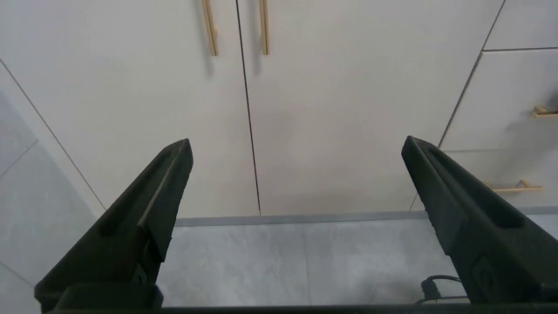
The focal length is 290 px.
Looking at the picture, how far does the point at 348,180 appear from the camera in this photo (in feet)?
2.10

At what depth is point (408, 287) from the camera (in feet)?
2.38

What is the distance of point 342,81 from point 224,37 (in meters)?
0.20

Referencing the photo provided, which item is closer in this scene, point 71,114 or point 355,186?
point 71,114

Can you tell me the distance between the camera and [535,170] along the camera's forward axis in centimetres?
64.6

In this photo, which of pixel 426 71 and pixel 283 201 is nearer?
pixel 426 71

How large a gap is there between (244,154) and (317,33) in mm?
266

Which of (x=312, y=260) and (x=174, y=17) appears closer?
(x=174, y=17)

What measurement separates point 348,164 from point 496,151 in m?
0.32

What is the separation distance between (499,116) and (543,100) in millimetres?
74

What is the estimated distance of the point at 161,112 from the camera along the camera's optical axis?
19.93 inches

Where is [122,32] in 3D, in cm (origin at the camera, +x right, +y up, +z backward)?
(-22.9, 19.0, -41.4)

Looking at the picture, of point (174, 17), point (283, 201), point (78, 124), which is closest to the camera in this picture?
point (174, 17)

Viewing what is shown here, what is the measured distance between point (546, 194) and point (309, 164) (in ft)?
2.05

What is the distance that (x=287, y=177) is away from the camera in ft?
2.05

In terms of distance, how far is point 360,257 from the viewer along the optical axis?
2.447ft

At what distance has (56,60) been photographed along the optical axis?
442 mm

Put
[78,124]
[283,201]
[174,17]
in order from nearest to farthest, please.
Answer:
[174,17] < [78,124] < [283,201]

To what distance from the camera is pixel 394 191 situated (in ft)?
2.21

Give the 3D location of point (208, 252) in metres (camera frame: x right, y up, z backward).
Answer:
(-0.188, -0.244, -0.766)

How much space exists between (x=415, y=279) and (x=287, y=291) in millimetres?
331

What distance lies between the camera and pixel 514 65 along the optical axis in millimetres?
468

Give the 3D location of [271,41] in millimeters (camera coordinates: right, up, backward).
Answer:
(-10, 180, -425)
